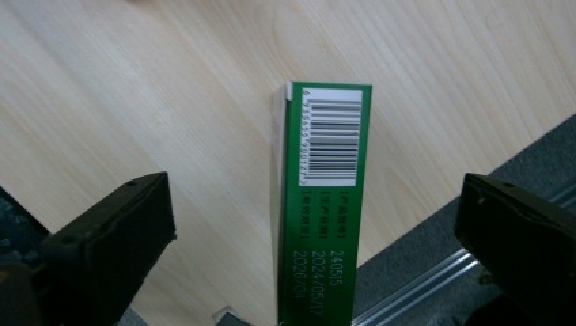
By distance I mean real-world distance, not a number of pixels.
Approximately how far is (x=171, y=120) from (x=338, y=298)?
0.185 meters

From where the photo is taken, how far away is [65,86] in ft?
0.722

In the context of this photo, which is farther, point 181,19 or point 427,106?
point 427,106

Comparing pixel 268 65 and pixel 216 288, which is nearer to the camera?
pixel 268 65

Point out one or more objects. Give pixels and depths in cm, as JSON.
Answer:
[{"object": "metal rail", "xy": [435, 285], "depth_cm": 106.7}, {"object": "carton", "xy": [326, 204], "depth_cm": 9.5}]

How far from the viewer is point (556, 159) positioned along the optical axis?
94.3cm

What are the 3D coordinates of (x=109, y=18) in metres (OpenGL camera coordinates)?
(-0.129, 0.105, -0.212)

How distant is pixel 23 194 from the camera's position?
9.25 inches

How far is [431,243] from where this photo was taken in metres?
1.032

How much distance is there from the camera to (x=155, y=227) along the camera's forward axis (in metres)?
0.080

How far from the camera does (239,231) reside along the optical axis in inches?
9.90

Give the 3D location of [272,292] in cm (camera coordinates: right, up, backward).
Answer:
(-1.4, -11.7, -26.5)

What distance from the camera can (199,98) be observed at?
0.227 metres

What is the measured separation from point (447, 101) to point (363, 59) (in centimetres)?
7.8

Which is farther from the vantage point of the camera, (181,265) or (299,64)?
(181,265)

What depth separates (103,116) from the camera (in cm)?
22.6

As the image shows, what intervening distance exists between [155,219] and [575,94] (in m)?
0.324

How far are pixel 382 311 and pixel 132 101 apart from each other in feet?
3.729
